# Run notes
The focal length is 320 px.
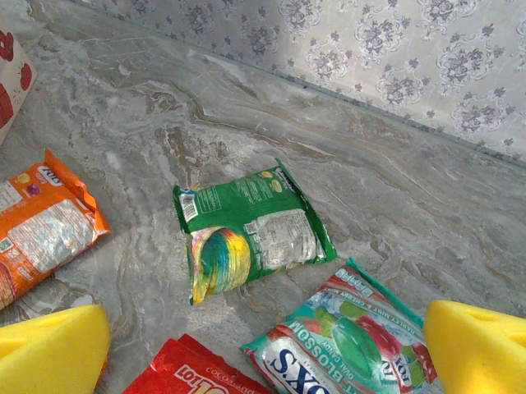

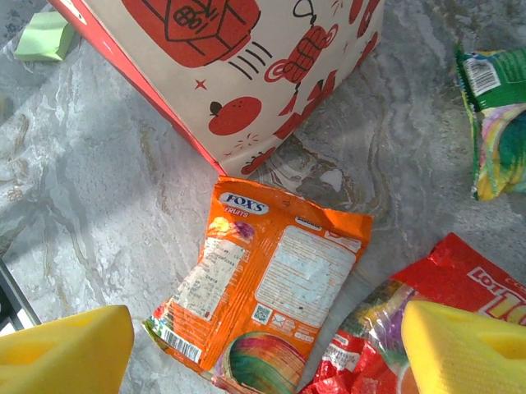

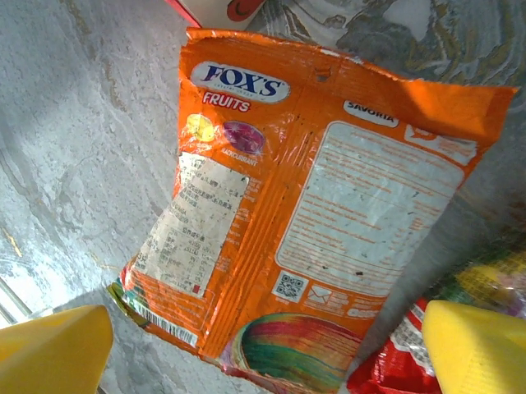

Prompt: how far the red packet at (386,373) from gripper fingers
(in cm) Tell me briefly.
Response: 8.1 cm from the fingertips.

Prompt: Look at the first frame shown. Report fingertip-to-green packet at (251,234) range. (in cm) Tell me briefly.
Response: roughly 22.5 cm

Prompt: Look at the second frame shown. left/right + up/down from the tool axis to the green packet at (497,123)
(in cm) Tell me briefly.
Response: 16.9 cm right and 2.2 cm up, then it's aligned.

